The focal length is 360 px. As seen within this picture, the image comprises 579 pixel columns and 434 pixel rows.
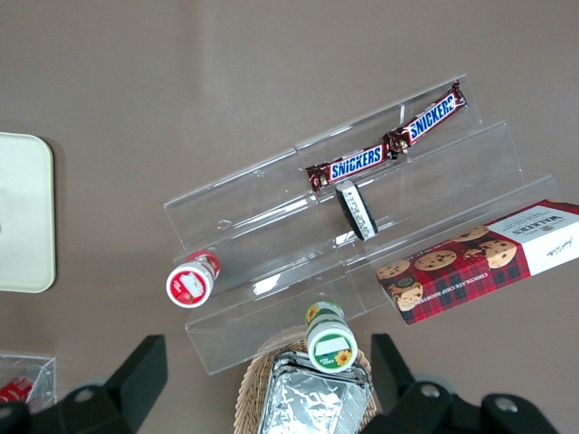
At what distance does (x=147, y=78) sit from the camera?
1.774 ft

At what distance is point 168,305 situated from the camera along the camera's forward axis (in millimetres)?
592

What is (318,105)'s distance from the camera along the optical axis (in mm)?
552

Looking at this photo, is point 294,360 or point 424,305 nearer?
point 424,305

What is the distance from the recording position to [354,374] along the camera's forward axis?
531 millimetres

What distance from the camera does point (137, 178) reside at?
560 millimetres

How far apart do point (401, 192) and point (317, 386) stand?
325mm

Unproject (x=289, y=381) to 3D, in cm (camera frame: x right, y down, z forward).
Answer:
(-0.8, 24.8, 53.4)

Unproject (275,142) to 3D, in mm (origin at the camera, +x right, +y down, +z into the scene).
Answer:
(-30, -112, 557)

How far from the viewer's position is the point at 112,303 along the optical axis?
0.591m

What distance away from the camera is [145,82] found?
0.541 m

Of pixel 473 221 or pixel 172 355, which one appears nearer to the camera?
pixel 473 221

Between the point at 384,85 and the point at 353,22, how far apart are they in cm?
10.2

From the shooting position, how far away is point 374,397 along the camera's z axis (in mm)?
589

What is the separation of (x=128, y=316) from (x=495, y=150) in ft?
2.114

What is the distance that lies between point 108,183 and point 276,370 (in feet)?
1.264

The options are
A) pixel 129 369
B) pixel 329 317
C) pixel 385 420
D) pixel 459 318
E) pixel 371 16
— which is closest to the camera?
pixel 385 420

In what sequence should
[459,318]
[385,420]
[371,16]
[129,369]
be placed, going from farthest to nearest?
[459,318]
[371,16]
[129,369]
[385,420]

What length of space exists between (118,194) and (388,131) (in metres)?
0.432

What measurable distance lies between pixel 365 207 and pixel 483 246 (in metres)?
0.142

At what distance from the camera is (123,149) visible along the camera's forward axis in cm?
55.4

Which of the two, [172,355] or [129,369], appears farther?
[172,355]

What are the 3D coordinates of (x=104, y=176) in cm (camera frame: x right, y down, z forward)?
(-29.6, -5.8, 56.0)
